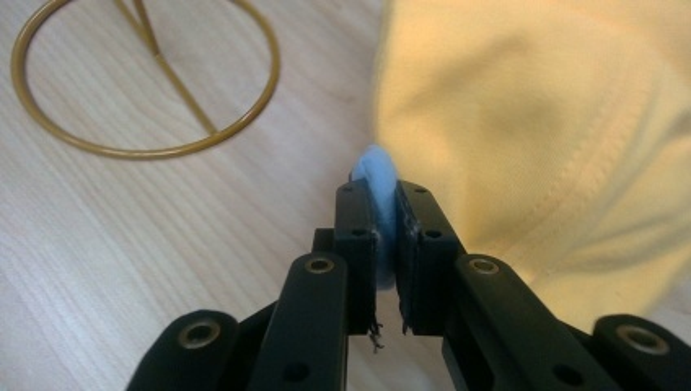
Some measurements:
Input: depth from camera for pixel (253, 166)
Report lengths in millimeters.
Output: approx. 217 millimeters
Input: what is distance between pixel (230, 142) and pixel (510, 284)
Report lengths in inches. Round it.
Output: approx. 8 inches
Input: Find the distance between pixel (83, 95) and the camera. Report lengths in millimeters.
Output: approx. 216 millimeters
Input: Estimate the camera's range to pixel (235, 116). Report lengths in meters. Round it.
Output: approx. 0.23 meters
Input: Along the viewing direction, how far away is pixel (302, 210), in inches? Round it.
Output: approx. 8 inches
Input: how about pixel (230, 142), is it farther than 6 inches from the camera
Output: yes
